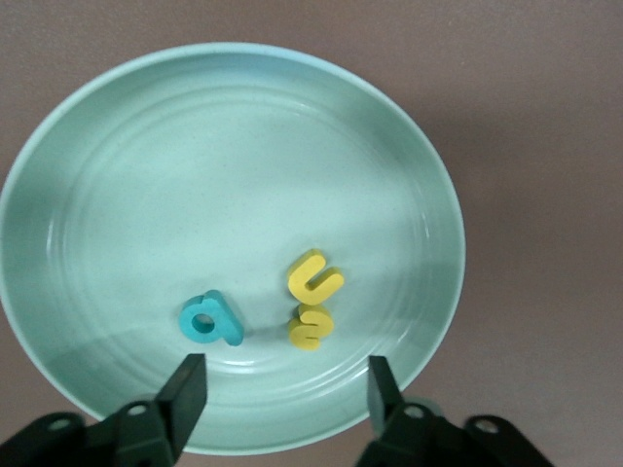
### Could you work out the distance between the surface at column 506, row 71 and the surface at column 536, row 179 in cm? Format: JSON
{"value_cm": 6}

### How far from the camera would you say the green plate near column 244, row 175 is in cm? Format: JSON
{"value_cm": 17}

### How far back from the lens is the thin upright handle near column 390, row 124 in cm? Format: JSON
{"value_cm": null}

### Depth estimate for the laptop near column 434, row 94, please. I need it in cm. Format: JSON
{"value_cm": null}

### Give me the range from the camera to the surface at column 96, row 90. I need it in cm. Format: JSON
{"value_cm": 13}

